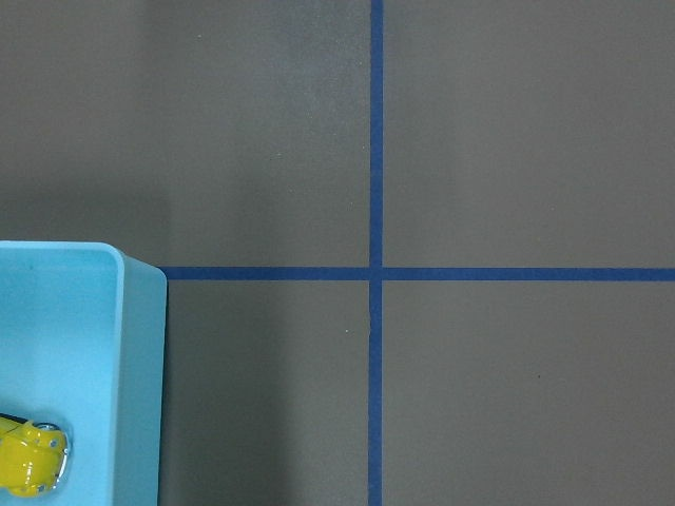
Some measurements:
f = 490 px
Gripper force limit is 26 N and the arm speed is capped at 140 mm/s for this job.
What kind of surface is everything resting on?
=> It is a flat grey surface marked with dark blue lines.
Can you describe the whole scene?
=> A light blue plastic bin sits at the lower left on a grey surface, with a small shiny yellow toy that looks like a car inside it. Two dark blue lines cross on the surface, one running up and down and the other from side to side. The rest of the surface is empty apart from a few tiny specks.
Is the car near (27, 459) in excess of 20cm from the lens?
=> Yes.
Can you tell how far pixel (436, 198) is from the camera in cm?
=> 39.6
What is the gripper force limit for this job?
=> 26 N
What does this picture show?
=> It shows part of a light blue bin holding a yellow toy, on a grey surface with crossing blue lines.
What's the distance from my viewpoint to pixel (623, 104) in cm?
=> 40.5
